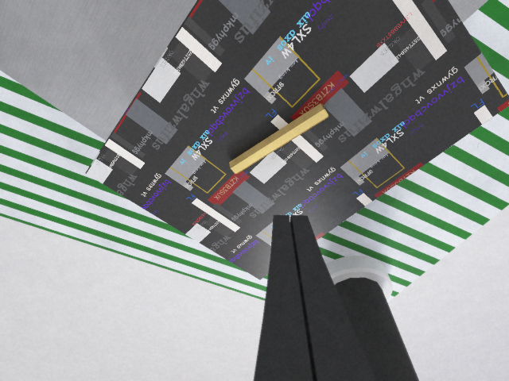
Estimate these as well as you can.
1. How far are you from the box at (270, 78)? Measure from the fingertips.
Approximately 8.3 cm.
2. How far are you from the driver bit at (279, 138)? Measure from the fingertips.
Approximately 7.0 cm.
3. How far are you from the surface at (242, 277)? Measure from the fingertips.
Approximately 28.9 cm.
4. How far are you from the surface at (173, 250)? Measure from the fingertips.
Approximately 27.6 cm.
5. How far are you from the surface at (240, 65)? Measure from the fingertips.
Approximately 8.7 cm.
